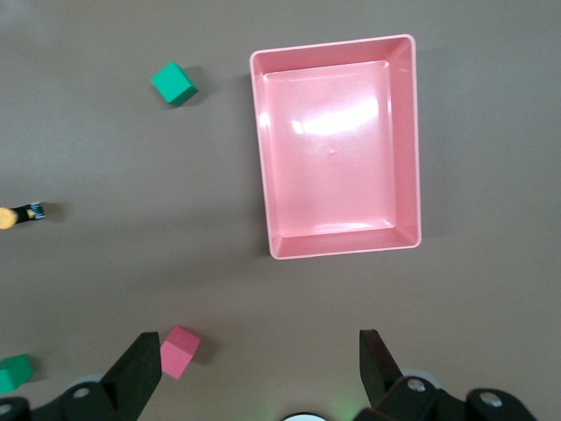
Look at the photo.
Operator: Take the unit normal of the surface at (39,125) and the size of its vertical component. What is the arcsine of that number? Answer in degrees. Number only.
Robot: 90
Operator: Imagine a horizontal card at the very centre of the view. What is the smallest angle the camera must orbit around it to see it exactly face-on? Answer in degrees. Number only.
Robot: 11
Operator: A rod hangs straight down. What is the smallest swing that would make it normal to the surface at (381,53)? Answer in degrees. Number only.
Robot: 86
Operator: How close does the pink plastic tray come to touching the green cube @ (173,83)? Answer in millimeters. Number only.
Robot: 103
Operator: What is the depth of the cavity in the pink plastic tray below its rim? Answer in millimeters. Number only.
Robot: 95
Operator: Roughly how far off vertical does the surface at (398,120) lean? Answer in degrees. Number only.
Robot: 6
